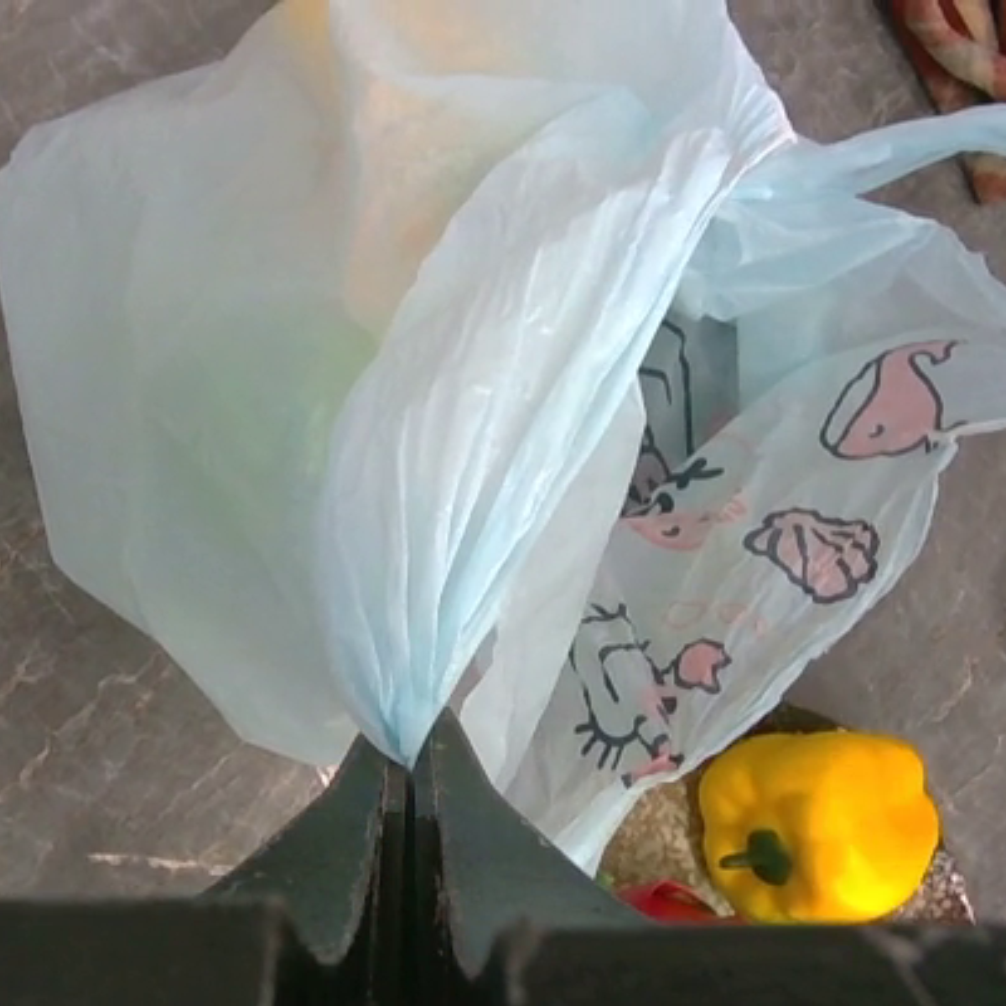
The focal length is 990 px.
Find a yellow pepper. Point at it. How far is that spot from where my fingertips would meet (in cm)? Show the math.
Where the fingertips would meet: pixel (413, 730), depth ≈ 14.9 cm
Yellow pepper: pixel (821, 828), depth ≈ 34.2 cm
Forward = object depth - fingertip depth = 34.2 - 14.9 = 19.3 cm
Right of the fingertips ≈ 14.0 cm
Down from the fingertips ≈ 5.9 cm
Straight-line distance = √(forward² + right² + down²) = √(19.3² + 14.0² + 5.9²) = 24.6 cm
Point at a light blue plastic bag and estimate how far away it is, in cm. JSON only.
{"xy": [469, 365], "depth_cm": 14.4}
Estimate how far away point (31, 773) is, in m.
0.308
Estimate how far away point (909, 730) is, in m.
0.468
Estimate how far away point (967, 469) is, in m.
0.502
